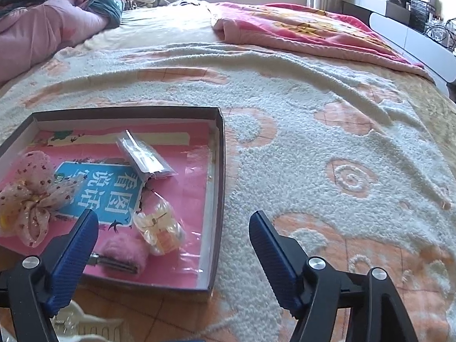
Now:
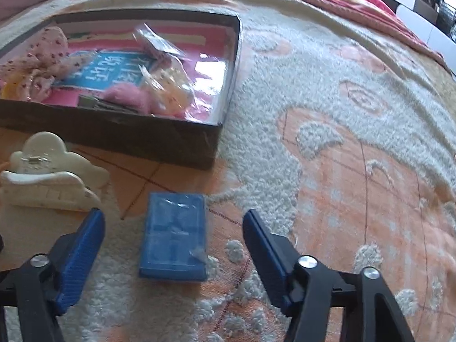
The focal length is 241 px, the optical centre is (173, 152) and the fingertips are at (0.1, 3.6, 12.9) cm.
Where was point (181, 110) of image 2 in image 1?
[175, 252]
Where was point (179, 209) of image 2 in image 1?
out of view
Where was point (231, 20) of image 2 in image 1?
[213, 113]
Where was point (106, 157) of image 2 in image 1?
[115, 298]
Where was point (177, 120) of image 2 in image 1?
[173, 287]
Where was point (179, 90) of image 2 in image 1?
[171, 237]
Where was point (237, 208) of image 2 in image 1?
[231, 334]
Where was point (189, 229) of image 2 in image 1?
out of view
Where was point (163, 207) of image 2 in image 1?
out of view
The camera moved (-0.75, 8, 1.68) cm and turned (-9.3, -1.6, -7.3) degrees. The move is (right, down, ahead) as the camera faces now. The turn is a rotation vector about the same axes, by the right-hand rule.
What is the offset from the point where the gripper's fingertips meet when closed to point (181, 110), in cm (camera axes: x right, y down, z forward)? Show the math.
Same point in image 1: (175, 252)
Lens distortion: small
With the camera's turn undone = (175, 252) rotated by (9.3, 1.6, 7.3) degrees = (172, 209)
Disparity in y = 209 − 110 = 99 px
Pixels from centre = 209 − 152 = 57 px
Depth = (focal length × move down − pixels from centre × move ahead) / disparity = (241 × 8 − 57 × 1.68) / 99 = (1928 − 95.76) / 99 = 1832.24 / 99 = 18.5 cm
Right of the camera = (x − centre x) × depth / focal length = (181 − 173) × 18.5 / 241 = 0.6 cm
Down from the camera = (y − centre y) × depth / focal length = (110 − 152) × 18.5 / 241 = -3.2 cm
Offset = (right, down, depth) − fingertips = (0.6, -3.2, 18.5) − (0.1, 3.6, 12.9) = (0.5, -6.8, 5.6) cm
Would the fingertips close on that exact spot? no
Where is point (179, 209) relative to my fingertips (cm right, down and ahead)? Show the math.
Same point in image 1: out of view, so can't triangulate
Depth by eye ≈ 11.3 cm
Right of the camera = (x − centre x) × depth / focal length = (179 − 173) × 11.3 / 241 = 0.3 cm
Down from the camera = (y − centre y) × depth / focal length = (209 − 152) × 11.3 / 241 = 2.7 cm
Offset = (right, down, depth) − fingertips = (0.3, 2.7, 11.3) − (0.1, 3.6, 12.9) = (0.2, -0.9, -1.6) cm
Would the fingertips close on that exact spot? maybe
